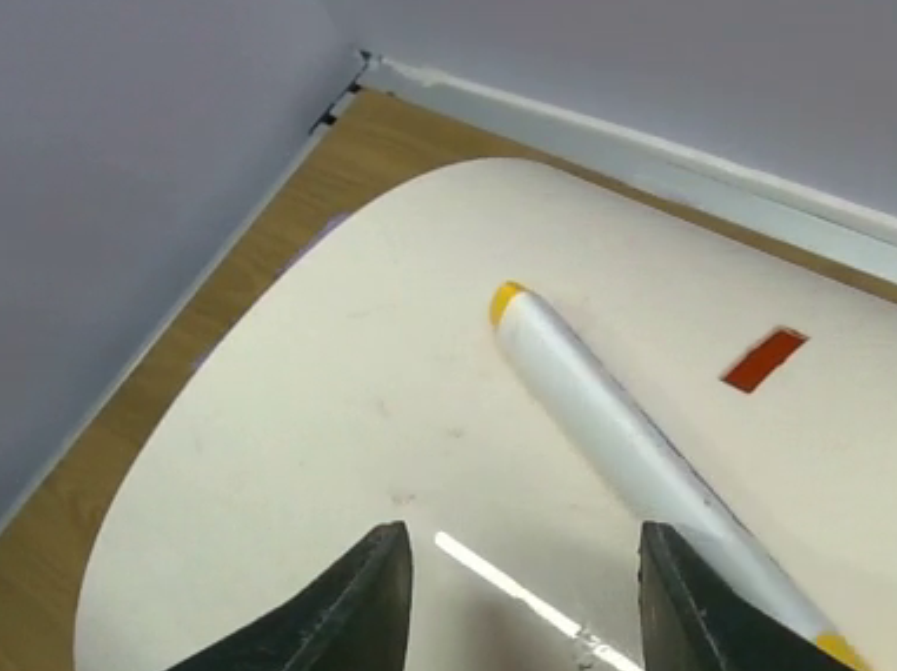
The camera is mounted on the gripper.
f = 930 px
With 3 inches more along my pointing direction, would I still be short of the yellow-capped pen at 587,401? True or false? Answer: False.
